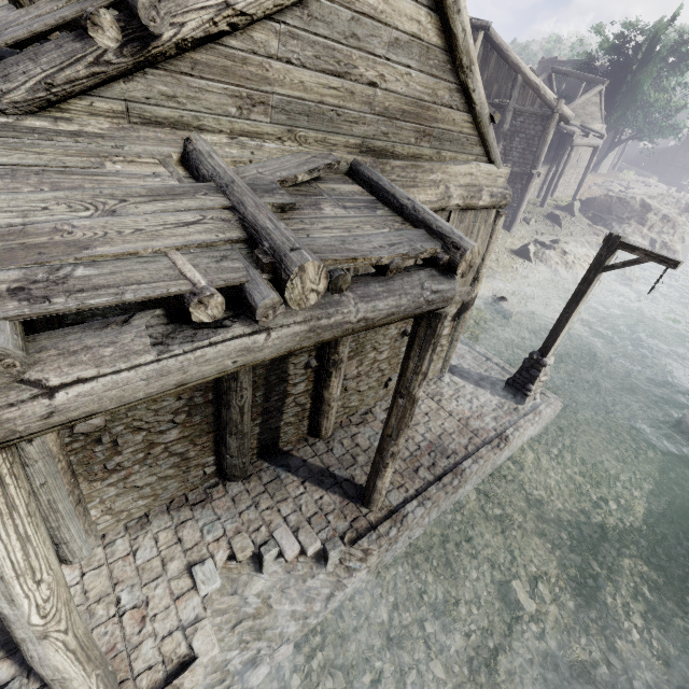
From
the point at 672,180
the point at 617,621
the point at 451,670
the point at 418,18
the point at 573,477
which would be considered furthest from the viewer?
the point at 672,180

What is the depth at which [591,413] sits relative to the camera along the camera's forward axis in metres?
11.9

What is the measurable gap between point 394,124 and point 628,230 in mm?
29625

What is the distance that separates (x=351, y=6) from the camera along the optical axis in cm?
380

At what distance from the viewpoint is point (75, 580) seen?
516 cm

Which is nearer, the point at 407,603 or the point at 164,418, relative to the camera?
the point at 164,418

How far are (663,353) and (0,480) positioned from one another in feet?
71.6

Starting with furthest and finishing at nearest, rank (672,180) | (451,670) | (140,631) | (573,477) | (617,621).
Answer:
(672,180), (573,477), (617,621), (451,670), (140,631)

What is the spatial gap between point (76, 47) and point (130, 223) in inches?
64.1

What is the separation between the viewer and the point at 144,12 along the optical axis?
8.97 feet

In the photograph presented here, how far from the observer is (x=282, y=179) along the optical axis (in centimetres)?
382

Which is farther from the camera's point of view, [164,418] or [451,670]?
[451,670]

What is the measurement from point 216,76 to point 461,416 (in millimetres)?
8998

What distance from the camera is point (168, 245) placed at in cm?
255

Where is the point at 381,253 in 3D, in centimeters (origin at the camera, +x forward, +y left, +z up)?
(347, -37, 92)

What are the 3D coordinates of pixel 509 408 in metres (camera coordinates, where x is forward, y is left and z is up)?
(10.30, -4.94, -1.91)

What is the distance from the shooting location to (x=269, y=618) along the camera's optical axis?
6.06 m

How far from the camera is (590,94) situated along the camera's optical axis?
25.8 metres

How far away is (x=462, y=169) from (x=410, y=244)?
152 inches

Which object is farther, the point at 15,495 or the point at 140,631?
the point at 140,631

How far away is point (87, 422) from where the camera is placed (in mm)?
4520

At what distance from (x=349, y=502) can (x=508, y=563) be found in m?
3.93

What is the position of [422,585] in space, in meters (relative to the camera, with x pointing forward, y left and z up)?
(6.99, -1.58, -4.88)
